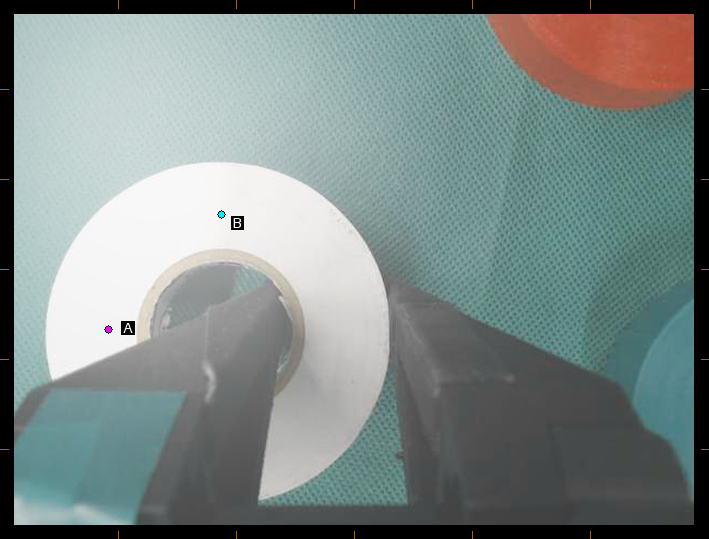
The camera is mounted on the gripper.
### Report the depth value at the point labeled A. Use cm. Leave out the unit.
15.0

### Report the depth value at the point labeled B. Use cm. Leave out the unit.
15.0

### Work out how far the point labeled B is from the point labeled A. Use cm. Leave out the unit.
3.4

